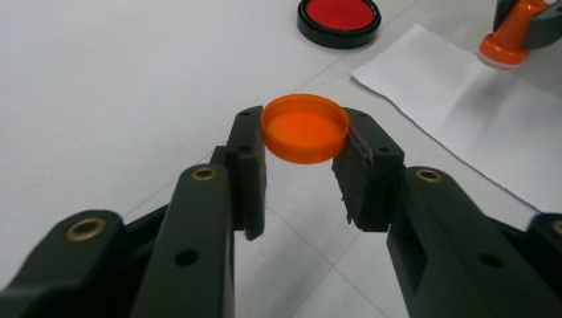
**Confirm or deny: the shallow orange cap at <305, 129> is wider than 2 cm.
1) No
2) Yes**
2) Yes

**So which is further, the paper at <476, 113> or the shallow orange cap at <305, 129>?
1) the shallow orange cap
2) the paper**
2) the paper

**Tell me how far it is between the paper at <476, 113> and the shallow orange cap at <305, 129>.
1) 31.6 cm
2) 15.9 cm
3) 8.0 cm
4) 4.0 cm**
2) 15.9 cm

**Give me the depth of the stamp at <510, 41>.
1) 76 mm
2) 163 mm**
2) 163 mm

